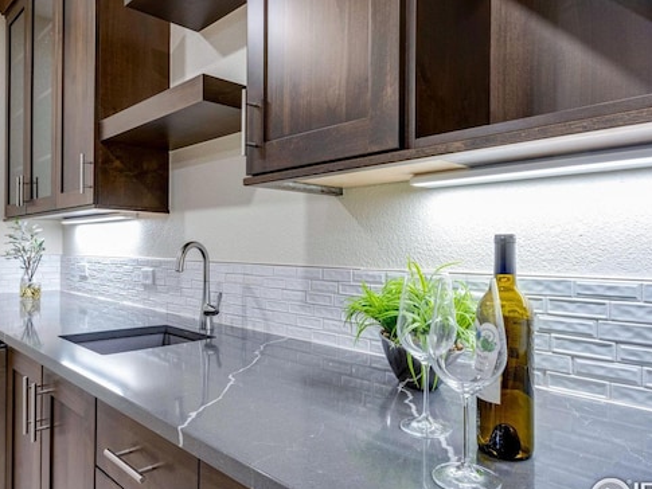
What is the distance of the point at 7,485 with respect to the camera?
1.70 meters

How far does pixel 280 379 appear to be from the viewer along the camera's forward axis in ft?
3.72

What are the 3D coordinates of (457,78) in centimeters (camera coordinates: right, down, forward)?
(28, -36, 106)

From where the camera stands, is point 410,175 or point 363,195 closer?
point 410,175

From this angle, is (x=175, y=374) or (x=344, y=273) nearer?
(x=175, y=374)

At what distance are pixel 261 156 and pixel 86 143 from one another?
1.25m

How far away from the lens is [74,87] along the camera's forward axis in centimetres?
223

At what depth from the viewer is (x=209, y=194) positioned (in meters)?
2.03

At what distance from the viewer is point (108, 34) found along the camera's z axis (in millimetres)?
2121

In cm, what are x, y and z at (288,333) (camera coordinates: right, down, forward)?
(-13, 30, 162)

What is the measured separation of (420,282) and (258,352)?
22.9 inches

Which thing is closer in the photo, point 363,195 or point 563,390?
point 563,390

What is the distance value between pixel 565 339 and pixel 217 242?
4.44 feet

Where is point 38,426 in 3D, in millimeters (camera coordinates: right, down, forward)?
(-878, 556, 1458)

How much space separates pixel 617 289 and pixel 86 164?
2009 mm

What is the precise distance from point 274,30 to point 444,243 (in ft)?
2.26

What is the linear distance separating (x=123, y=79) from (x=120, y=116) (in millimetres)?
348

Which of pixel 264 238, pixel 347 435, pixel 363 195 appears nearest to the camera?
pixel 347 435

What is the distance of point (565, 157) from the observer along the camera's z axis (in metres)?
0.91

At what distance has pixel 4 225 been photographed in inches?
123

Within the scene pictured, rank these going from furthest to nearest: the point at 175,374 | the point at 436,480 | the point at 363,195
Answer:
the point at 363,195, the point at 175,374, the point at 436,480

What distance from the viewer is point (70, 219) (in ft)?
9.73

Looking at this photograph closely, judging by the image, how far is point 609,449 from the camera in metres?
0.75
